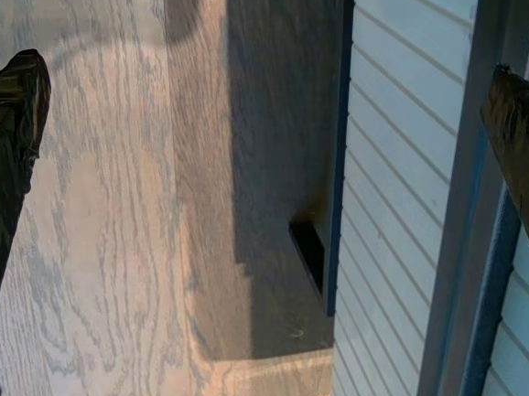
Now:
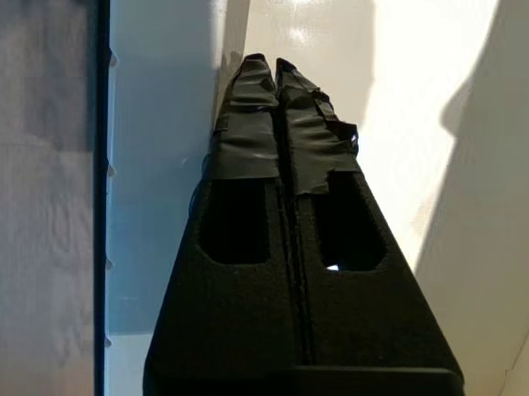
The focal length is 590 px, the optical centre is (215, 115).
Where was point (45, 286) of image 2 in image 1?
[45, 394]
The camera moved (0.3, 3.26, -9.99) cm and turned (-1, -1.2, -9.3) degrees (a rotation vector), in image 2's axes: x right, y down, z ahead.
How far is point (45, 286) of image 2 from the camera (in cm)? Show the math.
In image 1: (45, 394)
Lens distortion: small
Corrected for the turn = (45, 394) rotated by (1, 1.2, 9.3) degrees = (18, 350)
Shift in y = 350 - 286 = 64 px
Pixels from centre = 350 - 115 = 235 px
Depth = (focal length * move down - pixels from centre * move ahead) / shift = (590 * 3.26 - 235 * (-9.99)) / 64 = (1923.4 - (-2347.65)) / 64 = 4271.05 / 64 = 66.7 cm
